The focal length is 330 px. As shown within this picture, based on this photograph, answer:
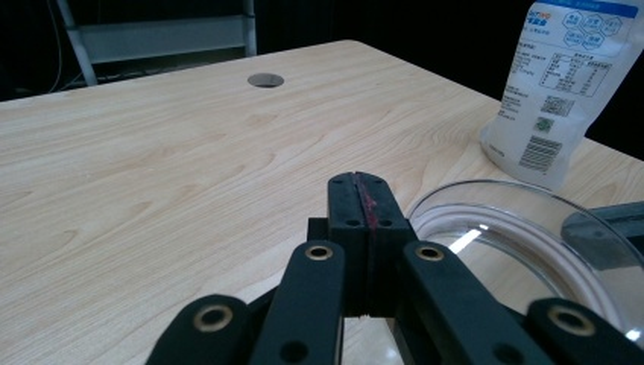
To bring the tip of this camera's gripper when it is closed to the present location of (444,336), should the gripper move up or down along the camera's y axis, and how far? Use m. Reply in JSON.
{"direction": "down", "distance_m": 0.017}

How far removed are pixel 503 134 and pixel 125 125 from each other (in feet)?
1.24

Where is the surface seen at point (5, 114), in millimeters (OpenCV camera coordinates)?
(-319, -68, 330)

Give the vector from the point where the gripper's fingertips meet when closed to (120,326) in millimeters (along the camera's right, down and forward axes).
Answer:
(-123, 73, 70)

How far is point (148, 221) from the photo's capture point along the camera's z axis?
0.24 m

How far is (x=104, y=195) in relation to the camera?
0.849 ft

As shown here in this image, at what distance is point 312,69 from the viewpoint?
49.4 centimetres

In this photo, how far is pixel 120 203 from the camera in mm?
254

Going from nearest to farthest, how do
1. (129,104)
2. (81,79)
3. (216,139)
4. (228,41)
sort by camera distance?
(216,139) < (129,104) < (81,79) < (228,41)

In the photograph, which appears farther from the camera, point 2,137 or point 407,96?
point 407,96

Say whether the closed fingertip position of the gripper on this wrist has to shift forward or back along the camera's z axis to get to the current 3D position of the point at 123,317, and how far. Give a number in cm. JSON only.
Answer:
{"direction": "forward", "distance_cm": 7.4}

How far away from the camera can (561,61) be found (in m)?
0.27

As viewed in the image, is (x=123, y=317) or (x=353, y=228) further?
(x=123, y=317)

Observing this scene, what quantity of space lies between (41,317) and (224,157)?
173 millimetres

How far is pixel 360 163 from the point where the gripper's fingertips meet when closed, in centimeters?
21.2

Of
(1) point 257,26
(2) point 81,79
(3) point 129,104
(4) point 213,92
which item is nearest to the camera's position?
(3) point 129,104

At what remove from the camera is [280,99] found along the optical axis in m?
0.41

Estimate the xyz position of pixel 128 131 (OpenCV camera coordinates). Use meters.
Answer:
(-0.194, -0.051, 0.327)

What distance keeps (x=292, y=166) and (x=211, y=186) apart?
0.244ft

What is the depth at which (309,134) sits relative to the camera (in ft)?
1.16

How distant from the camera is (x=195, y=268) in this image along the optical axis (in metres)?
0.22

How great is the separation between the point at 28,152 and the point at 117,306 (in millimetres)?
197

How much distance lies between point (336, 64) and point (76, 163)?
14.65 inches

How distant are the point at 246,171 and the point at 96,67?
4.831 ft

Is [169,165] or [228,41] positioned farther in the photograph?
[228,41]

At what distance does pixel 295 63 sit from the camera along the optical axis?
0.51 meters

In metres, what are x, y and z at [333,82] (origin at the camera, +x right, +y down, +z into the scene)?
(0.015, -0.140, 0.462)
